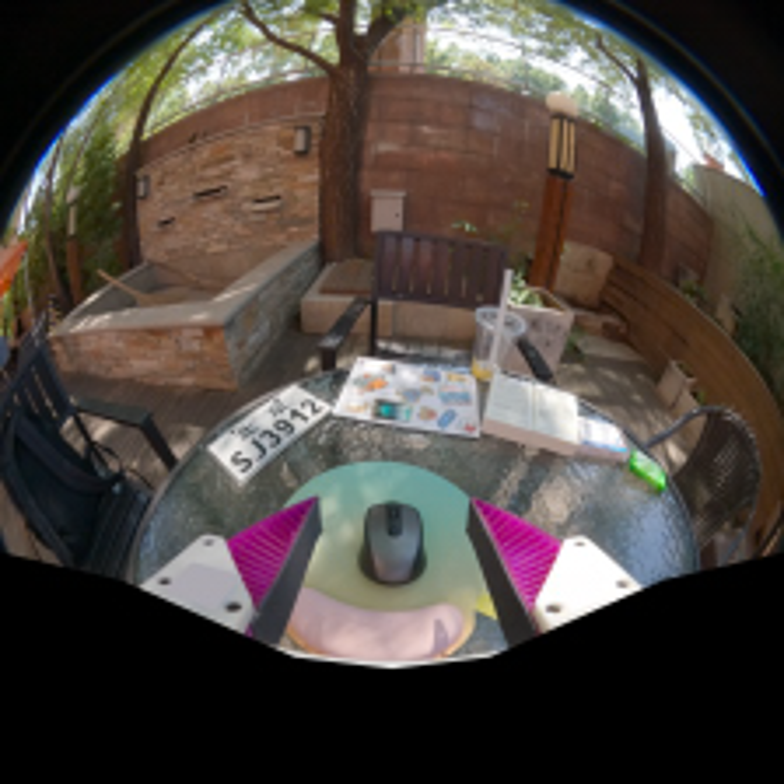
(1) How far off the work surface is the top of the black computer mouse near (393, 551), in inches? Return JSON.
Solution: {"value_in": 1.5}
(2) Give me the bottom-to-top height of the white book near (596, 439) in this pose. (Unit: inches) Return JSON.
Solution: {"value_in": 0.8}
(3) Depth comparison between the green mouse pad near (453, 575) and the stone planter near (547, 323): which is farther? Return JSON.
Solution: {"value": "stone planter"}
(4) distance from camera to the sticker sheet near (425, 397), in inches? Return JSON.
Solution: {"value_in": 18.8}
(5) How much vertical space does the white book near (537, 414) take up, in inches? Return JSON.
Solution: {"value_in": 1.2}
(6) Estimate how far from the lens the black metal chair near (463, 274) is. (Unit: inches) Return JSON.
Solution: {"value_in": 40.6}
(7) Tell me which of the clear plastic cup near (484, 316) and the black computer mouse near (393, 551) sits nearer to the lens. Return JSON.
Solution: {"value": "black computer mouse"}
